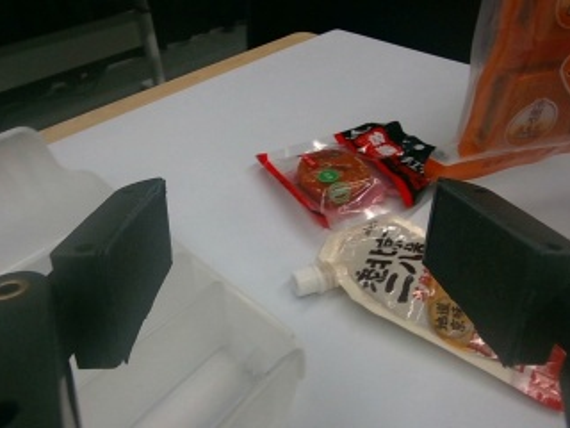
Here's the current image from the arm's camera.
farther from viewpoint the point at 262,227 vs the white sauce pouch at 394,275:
The point at 262,227
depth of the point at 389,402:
21 centimetres
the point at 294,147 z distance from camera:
36 centimetres
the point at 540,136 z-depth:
26 centimetres
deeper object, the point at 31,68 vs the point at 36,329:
The point at 31,68
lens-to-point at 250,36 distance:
148 centimetres
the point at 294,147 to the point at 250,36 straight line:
129 centimetres
